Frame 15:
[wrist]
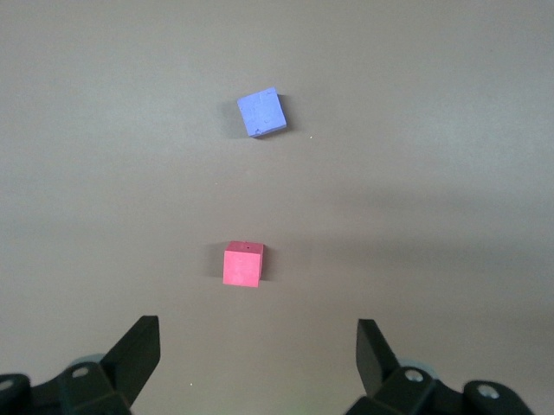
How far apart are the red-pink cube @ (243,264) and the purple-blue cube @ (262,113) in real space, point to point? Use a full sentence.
Measured point to point, the red-pink cube @ (243,264) and the purple-blue cube @ (262,113) are 0.241 m apart.
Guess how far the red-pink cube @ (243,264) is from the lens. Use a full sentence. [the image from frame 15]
Judging by eye, the red-pink cube @ (243,264) is 0.552 m from the camera.
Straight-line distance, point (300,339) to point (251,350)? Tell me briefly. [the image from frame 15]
Straight-line distance, point (300,339) to point (251,350): 0.098 m.
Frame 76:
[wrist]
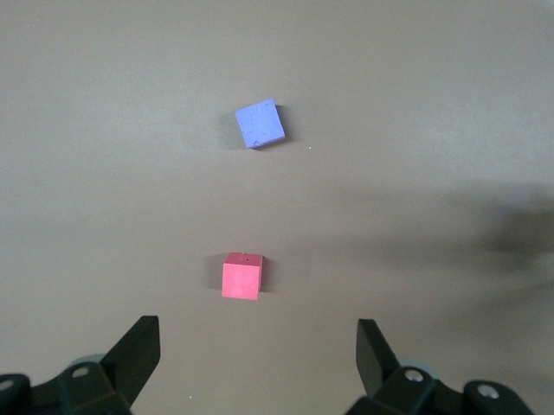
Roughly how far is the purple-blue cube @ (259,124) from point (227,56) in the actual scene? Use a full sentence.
The straight-line distance between the purple-blue cube @ (259,124) and point (227,56) is 0.139 m.
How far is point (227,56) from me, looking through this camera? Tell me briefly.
Along the camera's viewing axis, point (227,56) is 0.545 m out.
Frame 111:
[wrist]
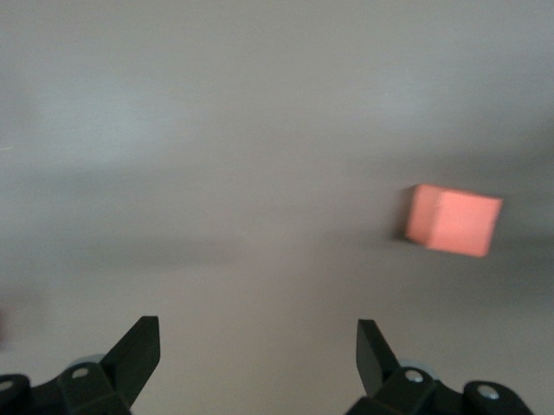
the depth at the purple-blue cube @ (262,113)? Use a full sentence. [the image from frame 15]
The distance from the camera to the purple-blue cube @ (262,113) is 0.510 m.
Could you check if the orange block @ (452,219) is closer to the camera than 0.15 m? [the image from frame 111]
No.
